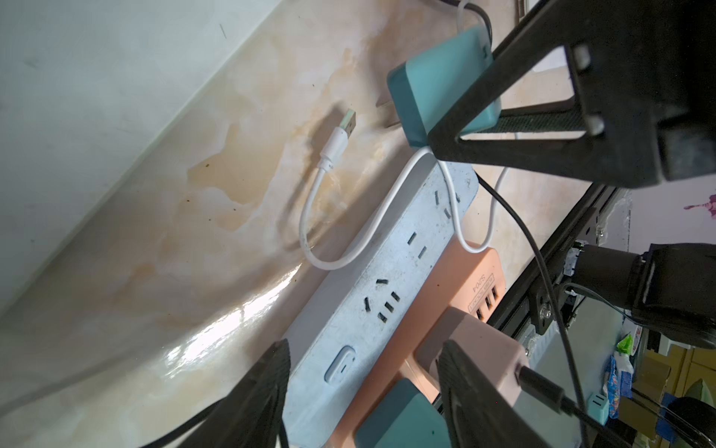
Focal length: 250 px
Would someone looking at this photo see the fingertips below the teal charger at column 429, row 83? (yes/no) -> Yes.
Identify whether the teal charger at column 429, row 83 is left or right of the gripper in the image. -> That's right.
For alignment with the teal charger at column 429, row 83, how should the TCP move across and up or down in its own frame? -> You'd move 3.5 centimeters right and 8.8 centimeters up.
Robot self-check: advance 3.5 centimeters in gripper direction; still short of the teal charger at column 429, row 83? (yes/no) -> Yes.
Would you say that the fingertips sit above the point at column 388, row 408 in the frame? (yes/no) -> Yes.
